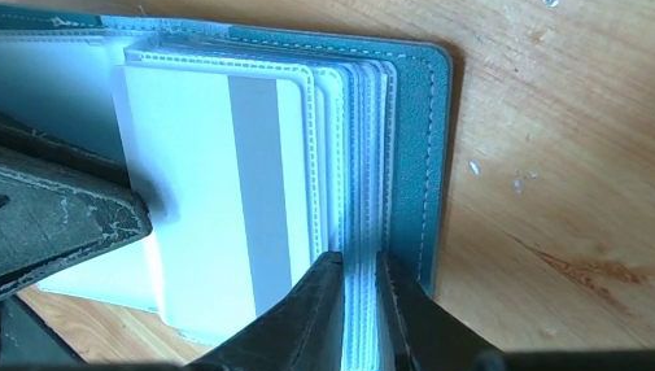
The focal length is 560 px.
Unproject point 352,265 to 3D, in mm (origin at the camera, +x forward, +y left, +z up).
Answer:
(148, -7, -21)

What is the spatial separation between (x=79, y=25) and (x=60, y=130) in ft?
0.107

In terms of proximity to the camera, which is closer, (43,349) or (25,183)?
(25,183)

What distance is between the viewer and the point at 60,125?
0.573 feet

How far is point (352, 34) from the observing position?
0.138 meters

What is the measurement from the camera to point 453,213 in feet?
0.450

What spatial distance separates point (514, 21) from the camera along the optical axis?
0.374ft

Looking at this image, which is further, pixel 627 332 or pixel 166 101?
pixel 166 101

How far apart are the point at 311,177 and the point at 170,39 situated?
0.185ft

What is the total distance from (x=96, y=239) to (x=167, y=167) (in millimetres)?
27

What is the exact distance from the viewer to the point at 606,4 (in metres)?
0.103

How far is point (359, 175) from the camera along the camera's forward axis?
138 mm

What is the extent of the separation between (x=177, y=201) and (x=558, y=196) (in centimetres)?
10.3

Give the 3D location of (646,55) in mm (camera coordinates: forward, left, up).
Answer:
(101, -60, 25)

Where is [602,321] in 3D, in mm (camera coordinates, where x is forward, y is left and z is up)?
(123, -63, -31)

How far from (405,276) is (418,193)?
1.02 inches

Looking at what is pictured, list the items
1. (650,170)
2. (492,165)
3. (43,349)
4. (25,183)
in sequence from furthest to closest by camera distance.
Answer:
(43,349), (25,183), (492,165), (650,170)

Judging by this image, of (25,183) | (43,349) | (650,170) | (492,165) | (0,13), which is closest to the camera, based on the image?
(650,170)

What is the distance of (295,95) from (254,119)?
0.045ft

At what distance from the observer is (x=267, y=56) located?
5.46 inches

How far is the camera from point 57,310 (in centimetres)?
29.6

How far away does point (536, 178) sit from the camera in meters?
0.122

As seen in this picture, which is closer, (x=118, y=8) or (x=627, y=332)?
(x=627, y=332)
